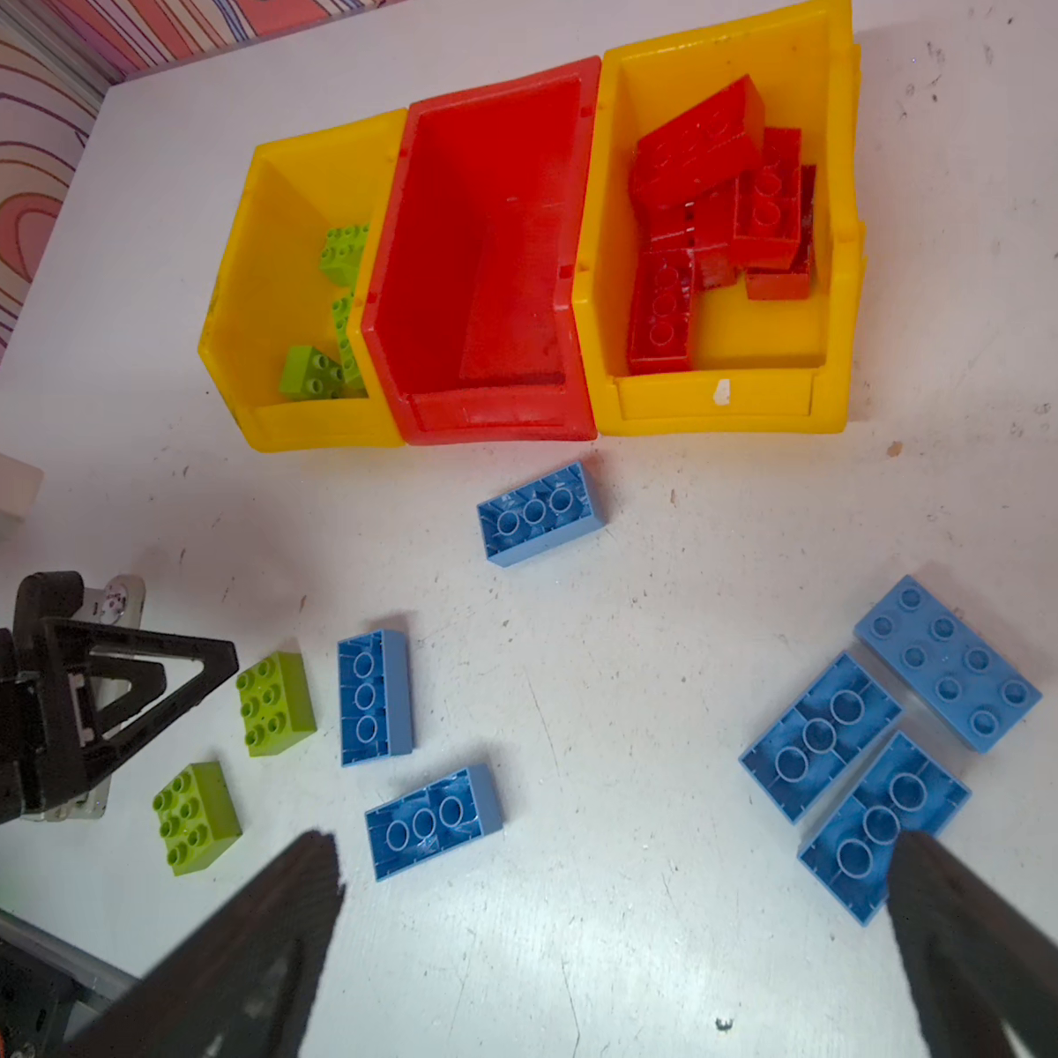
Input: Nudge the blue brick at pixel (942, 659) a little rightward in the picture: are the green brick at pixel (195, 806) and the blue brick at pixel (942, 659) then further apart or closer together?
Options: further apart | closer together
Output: further apart
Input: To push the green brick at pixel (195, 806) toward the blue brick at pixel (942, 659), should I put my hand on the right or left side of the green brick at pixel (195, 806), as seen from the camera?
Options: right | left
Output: left
